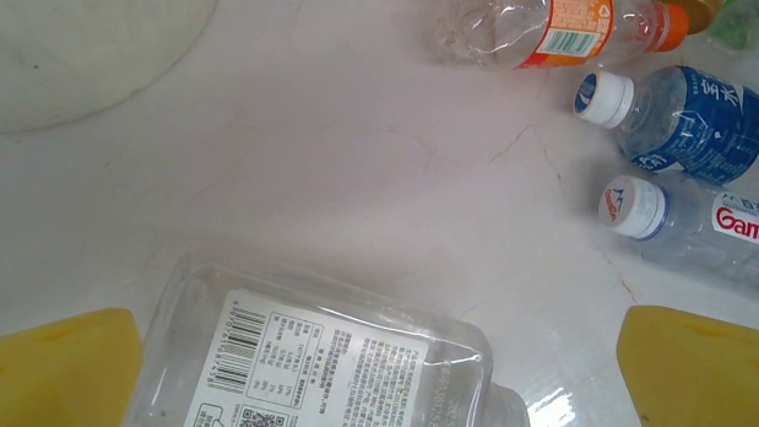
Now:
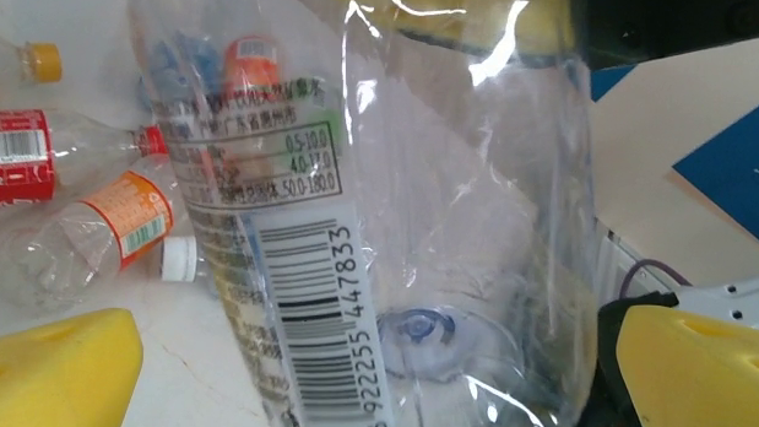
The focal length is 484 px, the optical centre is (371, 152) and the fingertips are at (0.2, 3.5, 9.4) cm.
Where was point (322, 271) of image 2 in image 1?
out of view
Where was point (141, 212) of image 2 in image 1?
[584, 18]
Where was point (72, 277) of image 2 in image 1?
[492, 34]
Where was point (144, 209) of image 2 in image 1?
[588, 16]
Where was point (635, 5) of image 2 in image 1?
out of view
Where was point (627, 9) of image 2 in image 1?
out of view
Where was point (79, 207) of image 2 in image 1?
out of view
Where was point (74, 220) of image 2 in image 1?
out of view
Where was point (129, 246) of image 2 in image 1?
[550, 43]
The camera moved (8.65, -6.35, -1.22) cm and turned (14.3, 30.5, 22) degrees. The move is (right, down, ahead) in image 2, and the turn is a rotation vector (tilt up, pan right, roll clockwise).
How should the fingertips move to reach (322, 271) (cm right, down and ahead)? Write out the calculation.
In image 1: out of view, so can't triangulate
Depth ~ 8.8 cm
Right of the camera = (x - centre x) * depth / focal length = (322 - 371) * 8.8 / 484 = -0.9 cm
Down from the camera = (y - centre y) * depth / focal length = (271 - 152) * 8.8 / 484 = 2.2 cm
Offset = (right, down, depth) - fingertips = (-0.9, 2.2, 8.8) - (0.2, 3.5, 9.4) = (-1.1, -1.3, -0.6) cm
Between the fingers? maybe
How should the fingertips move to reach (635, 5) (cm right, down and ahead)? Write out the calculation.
In image 1: out of view, so can't triangulate
Depth ~ 10.8 cm
Right of the camera = (x - centre x) * depth / focal length = (635 - 371) * 10.8 / 484 = 5.9 cm
Down from the camera = (y - centre y) * depth / focal length = (5 - 152) * 10.8 / 484 = -3.3 cm
Offset = (right, down, depth) - fingertips = (5.9, -3.3, 10.8) - (0.2, 3.5, 9.4) = (5.7, -6.8, 1.4) cm
Between the fingers? no
